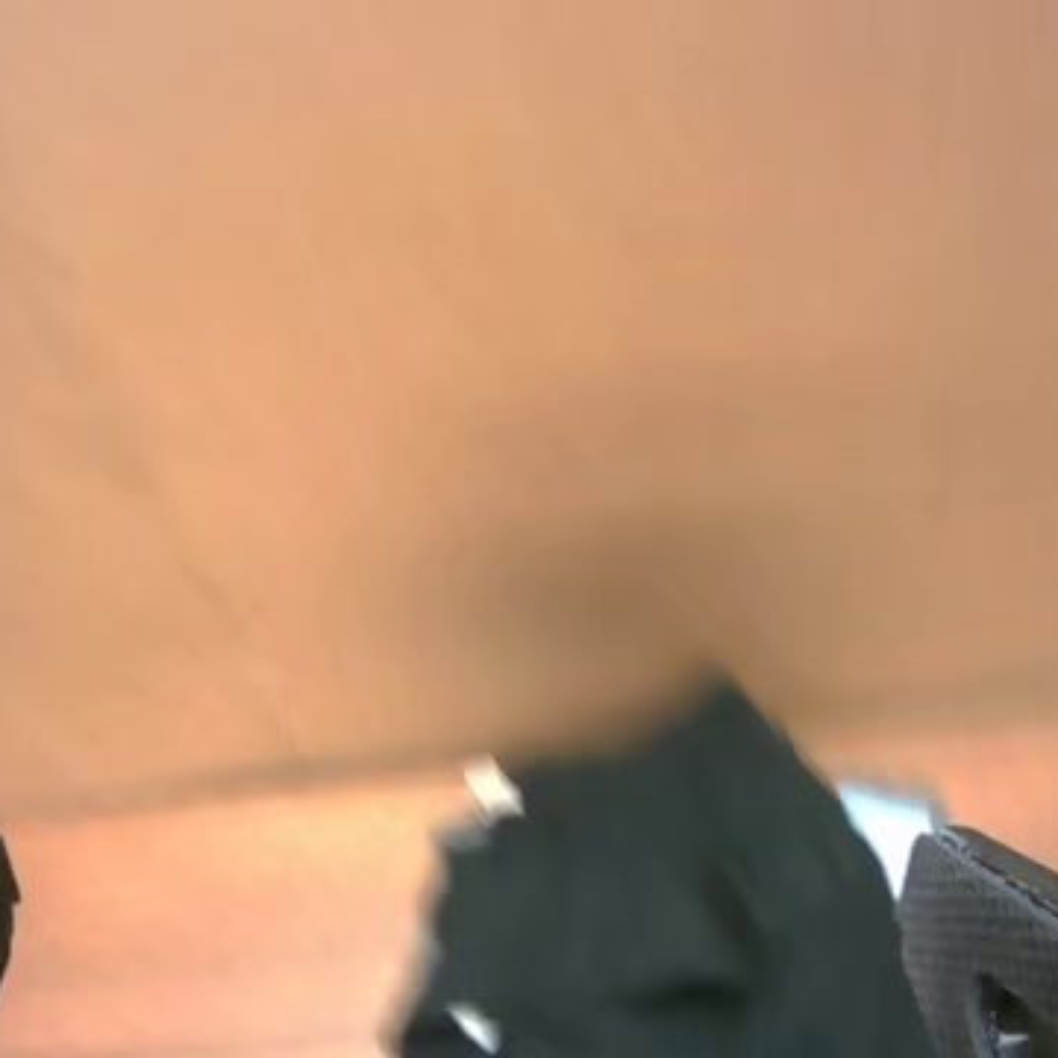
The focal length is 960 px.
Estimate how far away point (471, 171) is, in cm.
34.9
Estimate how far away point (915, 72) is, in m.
0.33
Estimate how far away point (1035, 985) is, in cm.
7.4
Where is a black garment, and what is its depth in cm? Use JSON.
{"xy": [662, 915], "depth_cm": 40.1}
